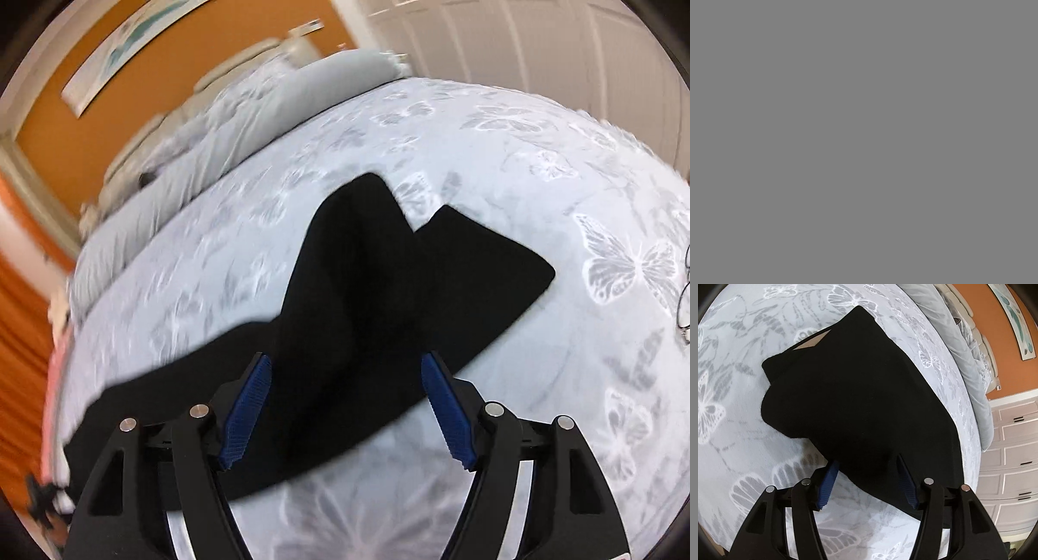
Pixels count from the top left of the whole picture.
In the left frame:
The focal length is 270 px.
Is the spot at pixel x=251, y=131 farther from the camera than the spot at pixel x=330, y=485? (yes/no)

Yes

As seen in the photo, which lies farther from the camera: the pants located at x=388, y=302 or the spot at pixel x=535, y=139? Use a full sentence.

Ranking the pants located at x=388, y=302 and the spot at pixel x=535, y=139 by depth, the farther comes out as the spot at pixel x=535, y=139.

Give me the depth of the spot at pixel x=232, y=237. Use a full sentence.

The distance from the camera to the spot at pixel x=232, y=237 is 15.9 inches.

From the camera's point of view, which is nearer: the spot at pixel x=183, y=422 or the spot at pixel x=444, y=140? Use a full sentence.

Comparing the spot at pixel x=183, y=422 and the spot at pixel x=444, y=140, the smaller distance from the camera belongs to the spot at pixel x=183, y=422.

